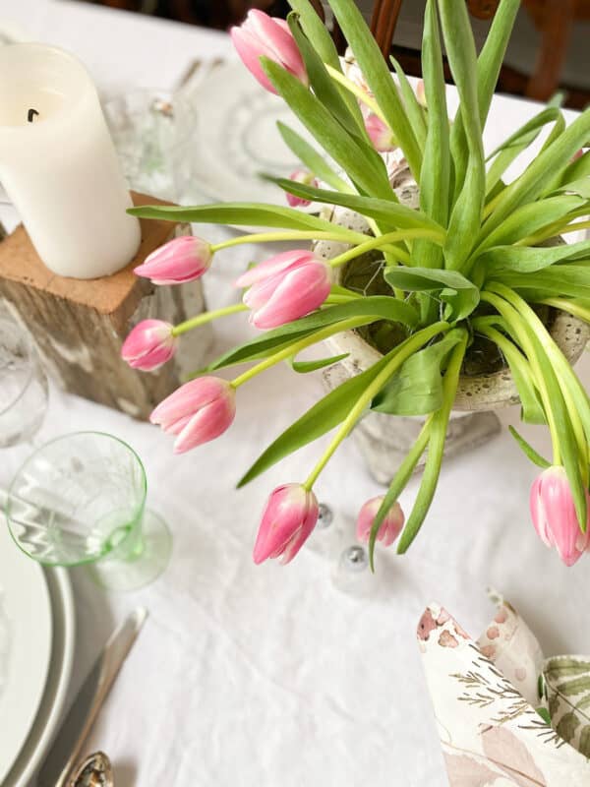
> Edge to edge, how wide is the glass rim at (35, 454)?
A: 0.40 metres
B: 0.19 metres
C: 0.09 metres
C: 0.09 metres
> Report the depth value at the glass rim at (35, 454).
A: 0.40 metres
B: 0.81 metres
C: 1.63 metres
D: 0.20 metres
B: 0.81 metres
